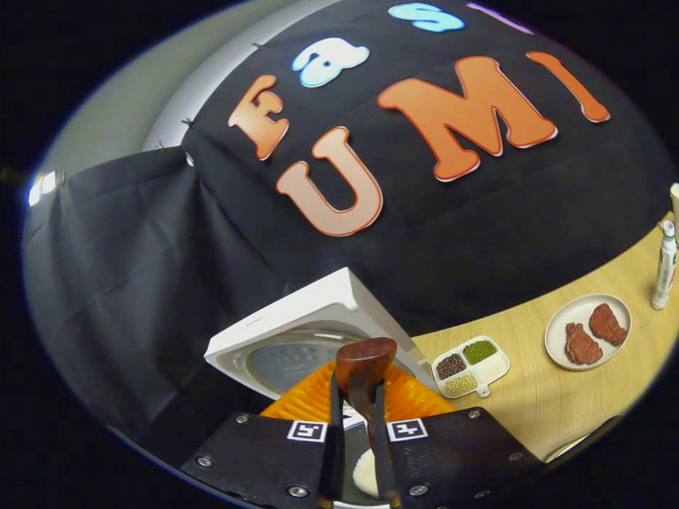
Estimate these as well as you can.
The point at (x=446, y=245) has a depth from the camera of 0.550 m.
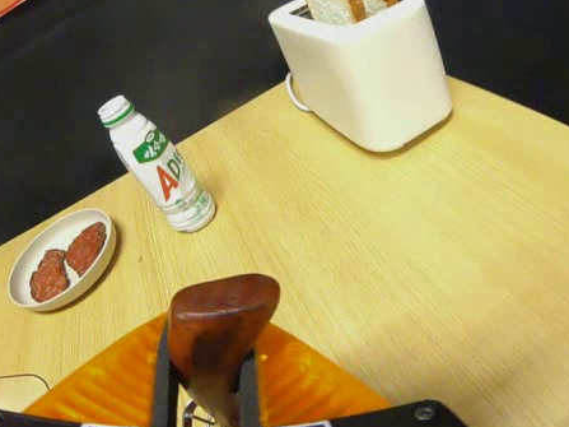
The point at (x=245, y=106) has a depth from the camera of 0.670 m.
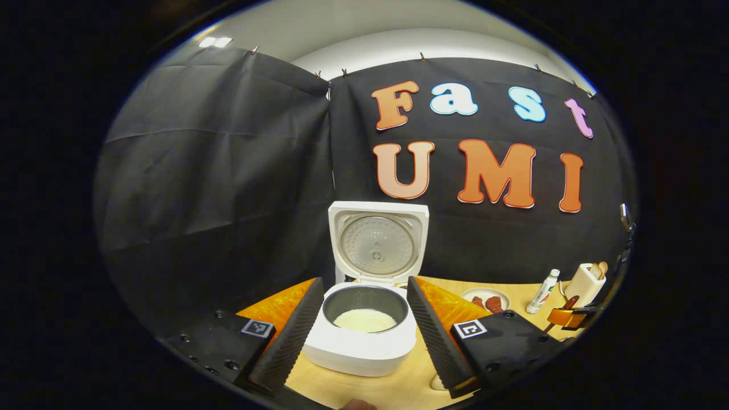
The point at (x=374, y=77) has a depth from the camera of 0.832 m.
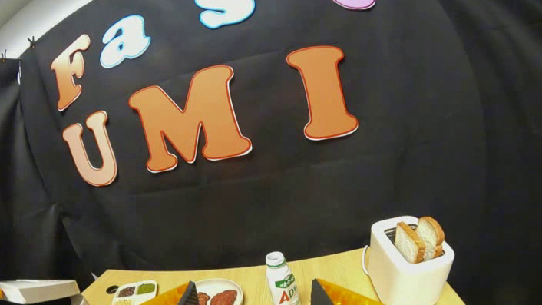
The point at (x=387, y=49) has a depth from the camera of 0.613 m.
